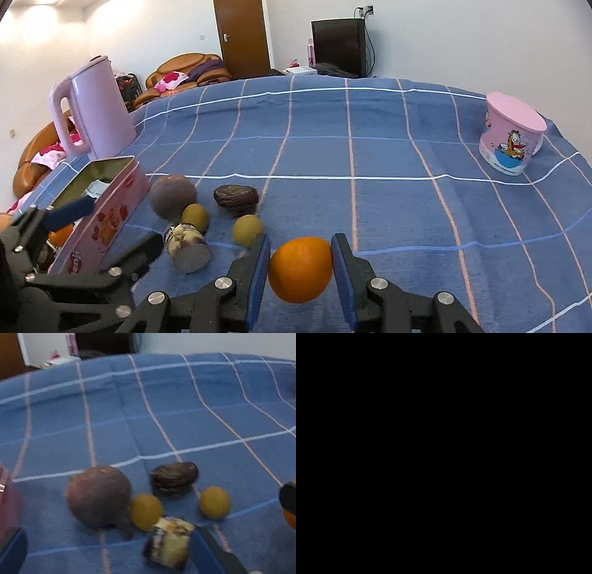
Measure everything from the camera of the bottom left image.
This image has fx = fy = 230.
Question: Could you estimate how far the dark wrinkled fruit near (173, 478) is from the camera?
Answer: 0.183 m

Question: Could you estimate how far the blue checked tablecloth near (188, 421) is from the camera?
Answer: 0.301 m

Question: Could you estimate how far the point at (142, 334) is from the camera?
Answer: 1.510 m

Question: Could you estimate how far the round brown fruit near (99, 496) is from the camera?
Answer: 0.149 m

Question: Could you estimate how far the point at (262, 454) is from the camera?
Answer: 0.241 m

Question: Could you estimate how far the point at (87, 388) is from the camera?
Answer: 0.328 m

